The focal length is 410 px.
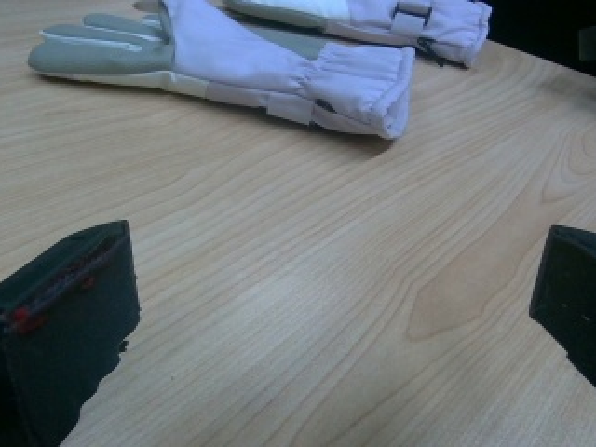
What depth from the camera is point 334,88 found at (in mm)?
225

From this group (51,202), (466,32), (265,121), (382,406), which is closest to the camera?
(382,406)

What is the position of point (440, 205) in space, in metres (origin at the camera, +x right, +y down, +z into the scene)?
(0.073, -0.009, 0.208)

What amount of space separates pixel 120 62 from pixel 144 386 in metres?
0.204

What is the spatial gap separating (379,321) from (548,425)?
6.2 centimetres

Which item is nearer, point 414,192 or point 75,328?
point 75,328

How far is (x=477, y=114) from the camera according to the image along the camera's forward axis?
0.292m

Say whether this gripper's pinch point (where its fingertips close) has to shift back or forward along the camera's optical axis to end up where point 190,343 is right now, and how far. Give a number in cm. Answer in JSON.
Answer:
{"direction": "forward", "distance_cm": 2.2}

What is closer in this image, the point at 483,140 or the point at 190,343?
the point at 190,343

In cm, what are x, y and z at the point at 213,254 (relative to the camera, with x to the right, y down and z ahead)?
(-3.5, 1.3, 16.7)

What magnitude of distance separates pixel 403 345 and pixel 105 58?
237mm

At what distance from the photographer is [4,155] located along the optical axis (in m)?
0.200

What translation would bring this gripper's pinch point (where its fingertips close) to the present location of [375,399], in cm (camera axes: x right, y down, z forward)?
(1.5, 4.9, 1.5)

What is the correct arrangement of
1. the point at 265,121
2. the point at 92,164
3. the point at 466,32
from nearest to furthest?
1. the point at 92,164
2. the point at 265,121
3. the point at 466,32

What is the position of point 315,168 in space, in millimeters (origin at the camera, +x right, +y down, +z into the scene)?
(10, -30, 221)

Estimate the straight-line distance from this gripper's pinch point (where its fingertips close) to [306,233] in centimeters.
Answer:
6.9

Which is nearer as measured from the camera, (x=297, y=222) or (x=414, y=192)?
(x=297, y=222)

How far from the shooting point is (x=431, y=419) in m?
0.125

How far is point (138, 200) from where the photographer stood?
0.186 metres

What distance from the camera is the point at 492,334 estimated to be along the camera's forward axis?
152mm

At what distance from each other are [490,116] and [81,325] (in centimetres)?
30.2

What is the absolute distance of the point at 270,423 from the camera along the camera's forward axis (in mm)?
119

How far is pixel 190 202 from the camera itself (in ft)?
0.620

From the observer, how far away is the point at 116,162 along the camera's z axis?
20.5 centimetres

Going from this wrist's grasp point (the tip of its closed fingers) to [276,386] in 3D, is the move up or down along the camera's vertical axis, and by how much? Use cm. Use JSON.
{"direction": "down", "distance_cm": 4.4}

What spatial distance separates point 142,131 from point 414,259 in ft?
0.538

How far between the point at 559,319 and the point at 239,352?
0.094 meters
